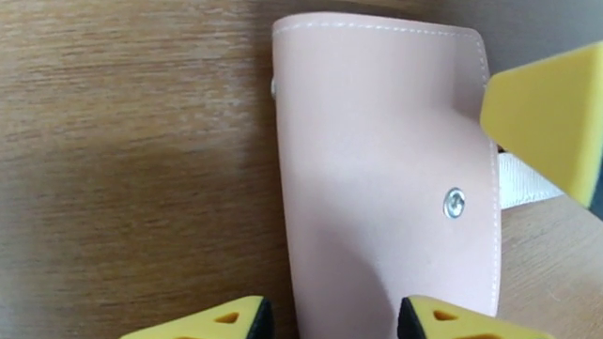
gripper advance needed to reach the pink wallet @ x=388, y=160: 0.020 meters.
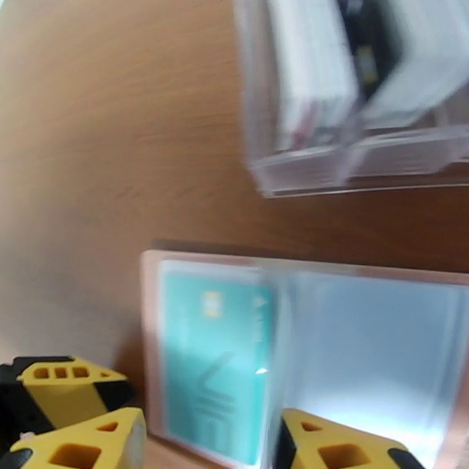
gripper advance needed to reach the teal credit card @ x=215, y=318: 0.063 meters.
